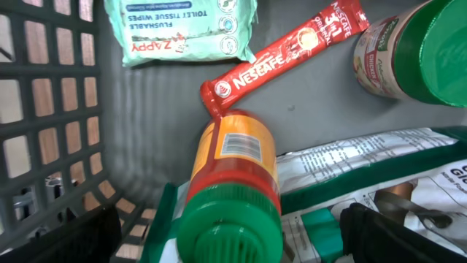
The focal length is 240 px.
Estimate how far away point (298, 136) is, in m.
0.23
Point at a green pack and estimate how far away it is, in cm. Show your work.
Position in the image: (197, 30)
Opposite edges: (114, 33), (251, 33)
Span in the image = 251 - 114 = 137 px
Real span ≈ 10.9 cm
Depth = focal length * real span / span in the image = 240 * 10.9 / 137 = 19.1 cm
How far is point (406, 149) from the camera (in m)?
0.18
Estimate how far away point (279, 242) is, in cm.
9.8
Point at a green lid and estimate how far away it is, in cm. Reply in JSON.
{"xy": [230, 229], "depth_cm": 9.3}
